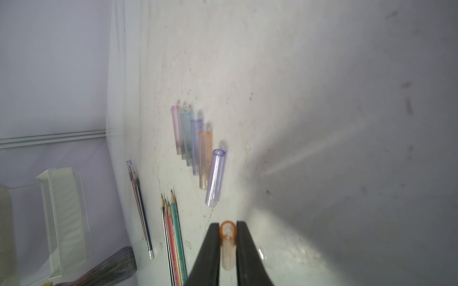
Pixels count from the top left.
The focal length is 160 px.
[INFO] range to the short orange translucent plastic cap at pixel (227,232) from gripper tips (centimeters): 1.0
